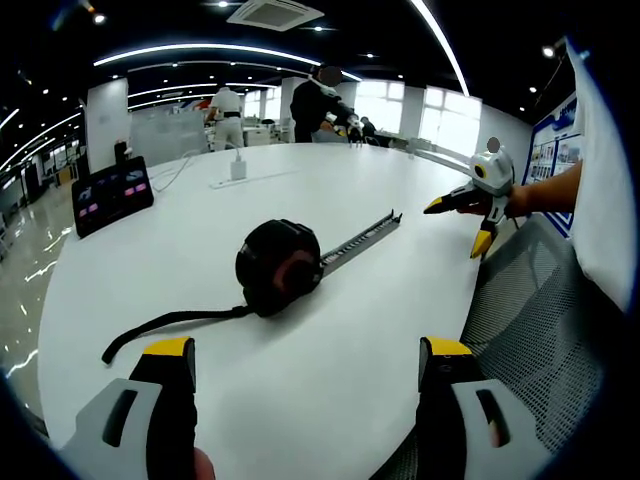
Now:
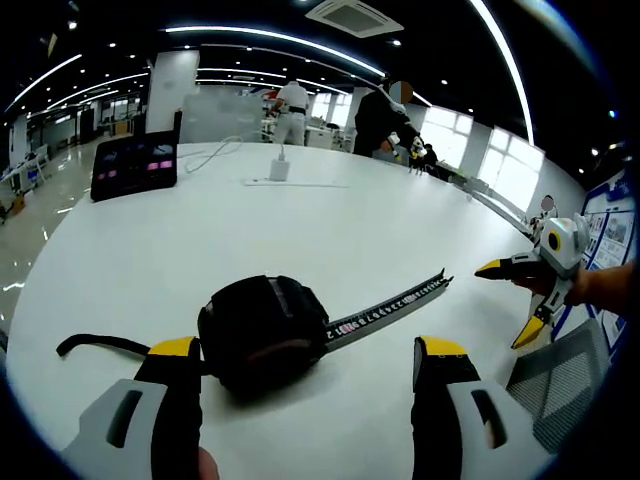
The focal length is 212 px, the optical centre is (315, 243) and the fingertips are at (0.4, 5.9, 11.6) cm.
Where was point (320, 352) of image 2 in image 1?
[319, 271]
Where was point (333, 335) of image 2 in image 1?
[323, 264]
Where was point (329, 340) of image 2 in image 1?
[322, 267]
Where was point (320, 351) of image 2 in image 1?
[319, 270]
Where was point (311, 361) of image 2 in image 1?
[315, 280]
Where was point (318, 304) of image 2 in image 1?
[310, 230]
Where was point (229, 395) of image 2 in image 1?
[265, 324]
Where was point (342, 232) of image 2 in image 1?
[307, 203]
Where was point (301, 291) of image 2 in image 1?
[297, 224]
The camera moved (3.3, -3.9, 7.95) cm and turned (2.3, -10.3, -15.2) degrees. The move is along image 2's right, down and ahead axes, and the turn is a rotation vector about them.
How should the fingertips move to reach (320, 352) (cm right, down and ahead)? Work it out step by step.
Match in image 1: (319, 271)
Lens distortion: too large to triangulate
Depth ≈ 14.4 cm
Right of the camera ≈ 0.4 cm
Down from the camera ≈ 8.2 cm
From the fingertips = (right, down, depth) - fingertips = (0.4, 8.2, 14.4) - (0.4, 5.9, 11.6) = (0.0, 2.3, 2.8) cm
Between the fingers? no
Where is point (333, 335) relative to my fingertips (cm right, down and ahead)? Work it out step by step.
Match in image 1: (323, 264)
Lens distortion: too large to triangulate
Depth ≈ 18.3 cm
Right of the camera ≈ 1.7 cm
Down from the camera ≈ 8.5 cm
From the fingertips = (right, down, depth) - fingertips = (1.7, 8.5, 18.3) - (0.4, 5.9, 11.6) = (1.3, 2.6, 6.7) cm
Between the fingers? no
